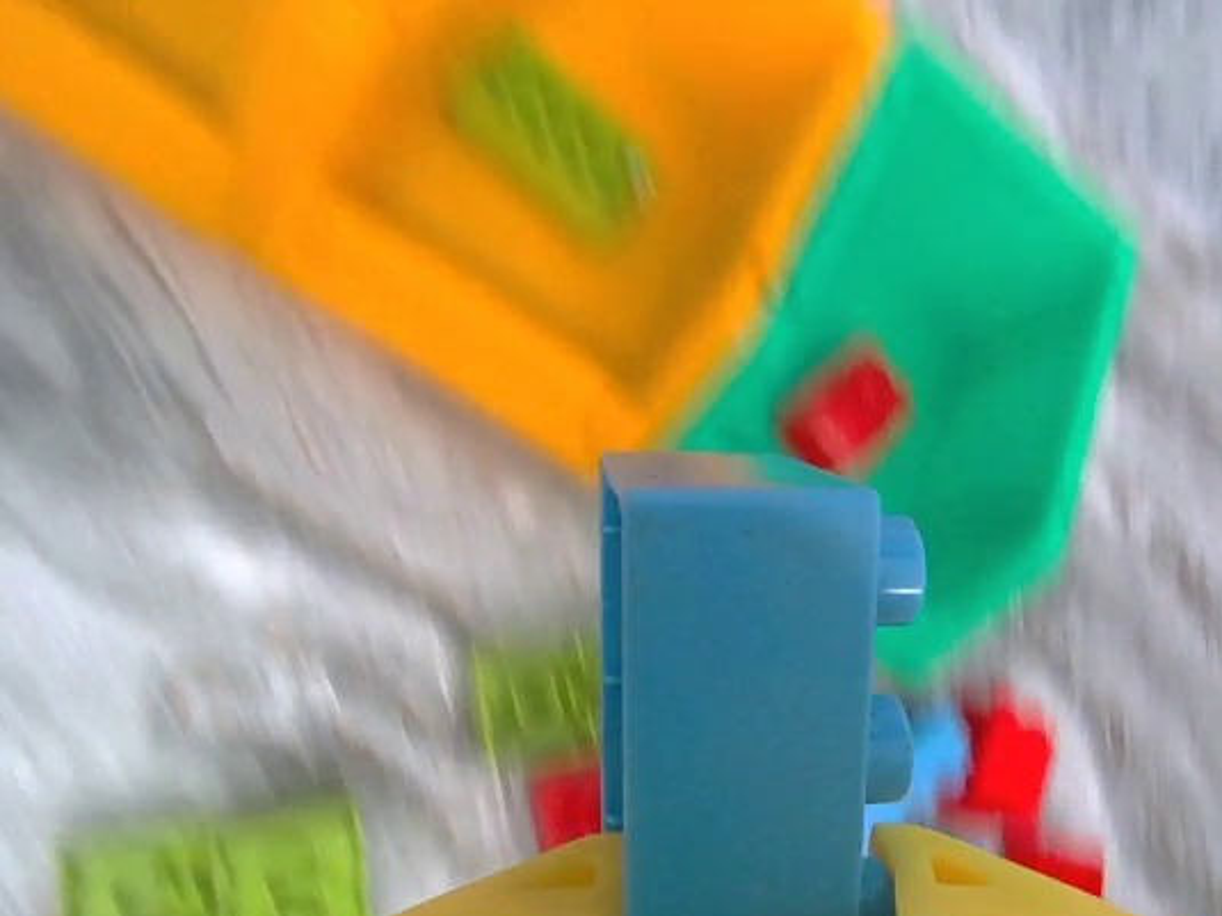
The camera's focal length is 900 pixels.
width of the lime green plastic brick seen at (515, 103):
3.7 cm
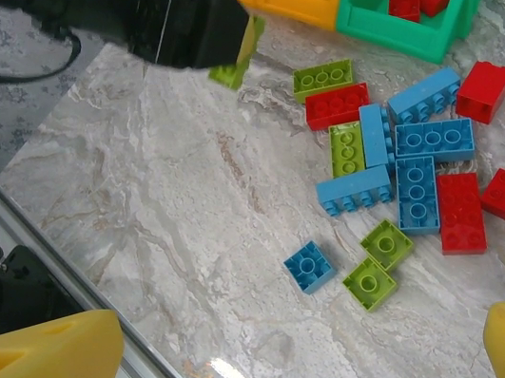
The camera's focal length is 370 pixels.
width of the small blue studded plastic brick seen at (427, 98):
3.3 cm
